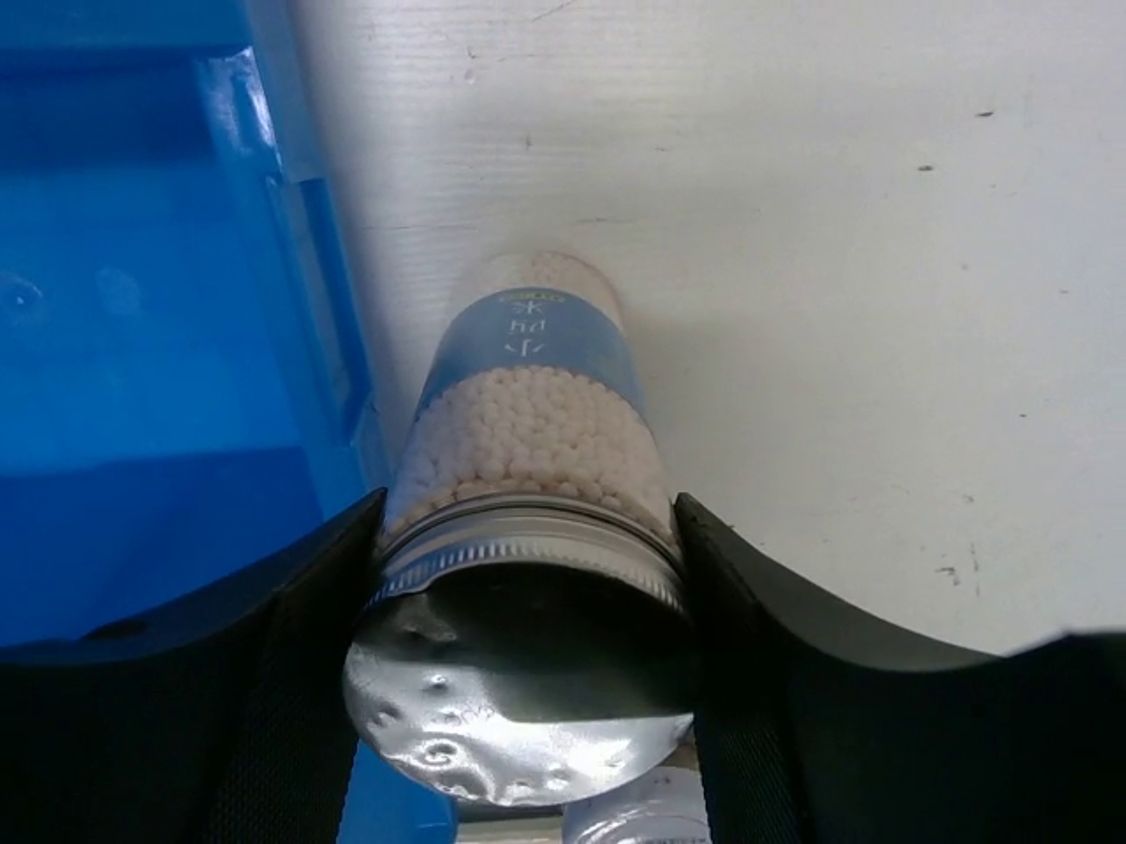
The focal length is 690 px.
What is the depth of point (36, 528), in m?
0.222
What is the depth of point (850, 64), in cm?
20.3
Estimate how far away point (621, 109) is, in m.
0.206
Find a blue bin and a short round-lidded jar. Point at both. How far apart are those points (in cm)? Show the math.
Blue bin: pixel (189, 408), depth: about 24.4 cm
Short round-lidded jar: pixel (521, 663), depth: about 9.9 cm
Difference across the image: about 13.4 cm
Depth difference = 24.4 - 9.9 = 14.5 cm
Total distance = sqrt(difference across the image^2 + depth difference^2) = sqrt(13.4^2 + 14.5^2) = 19.7 cm
